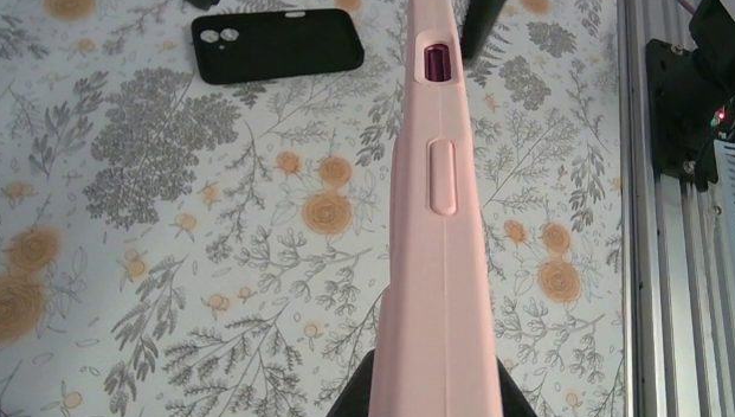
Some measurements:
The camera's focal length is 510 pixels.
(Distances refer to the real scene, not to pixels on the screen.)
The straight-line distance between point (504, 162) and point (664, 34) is 0.332 metres.
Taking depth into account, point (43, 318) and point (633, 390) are 0.428 metres apart.
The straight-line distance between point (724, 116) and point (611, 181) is 0.165 metres.
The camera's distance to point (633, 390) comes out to 0.388 metres.
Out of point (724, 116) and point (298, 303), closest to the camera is point (298, 303).
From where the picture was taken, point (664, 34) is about 0.608 metres away.
